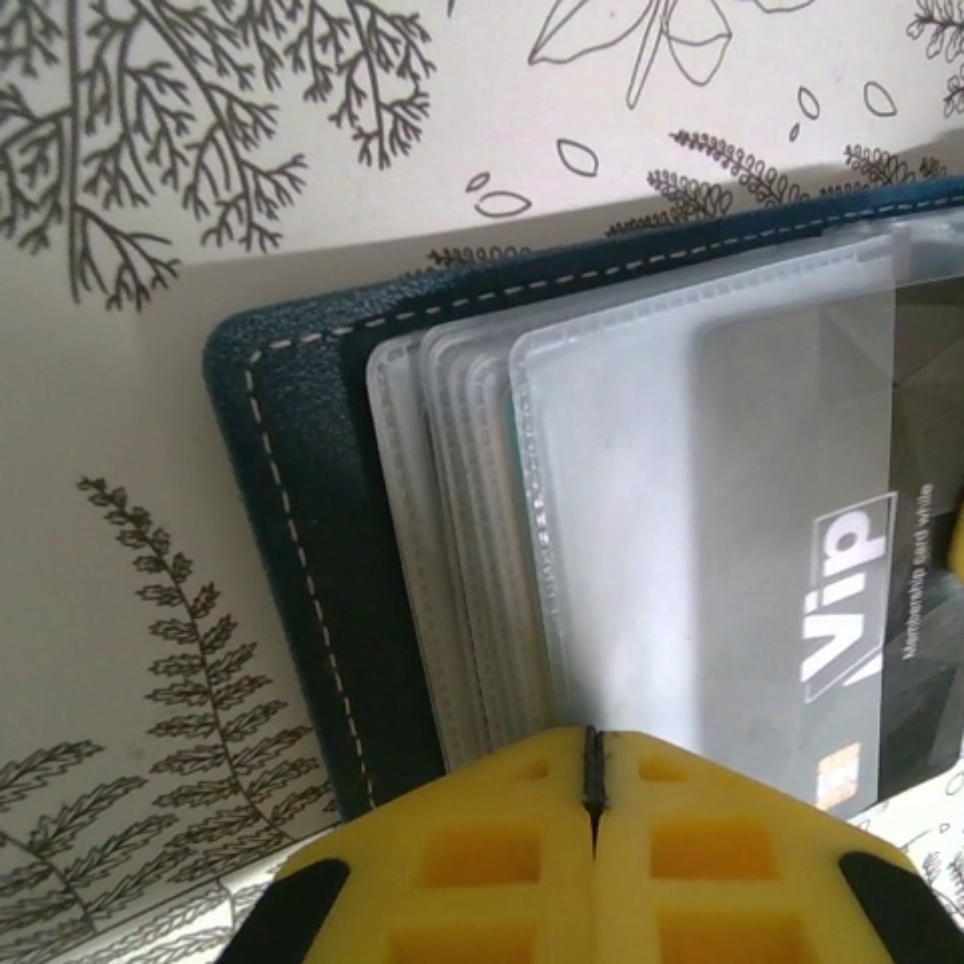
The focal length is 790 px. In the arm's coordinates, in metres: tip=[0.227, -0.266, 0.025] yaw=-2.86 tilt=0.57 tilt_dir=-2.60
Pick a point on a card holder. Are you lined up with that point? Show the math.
Card holder: at (286, 362)
Where the gripper would land: (538, 714)
Error right in the picture ≈ -0.027 m
Error up in the picture ≈ 0.051 m
Picture right, in the arm's axes = (cos(yaw), sin(yaw)) = (cos(-2.86), sin(-2.86)) = (-0.961, -0.278)
Picture up, in the arm's axes = (-sin(yaw), cos(yaw)) = (0.278, -0.961)
Move = error right × picture right + error up × picture up = -0.027 × (-0.961, -0.278) + 0.051 × (0.278, -0.961) = (0.040, -0.042) m
New position = tip + move = (0.227, -0.266) + (0.040, -0.042) = (0.267, -0.308) m
Length of the move = √(0.040² + (-0.042)²) = 0.058 m
Lined up (within 0.02 m)? 0.058 ≥ 0.02, so no
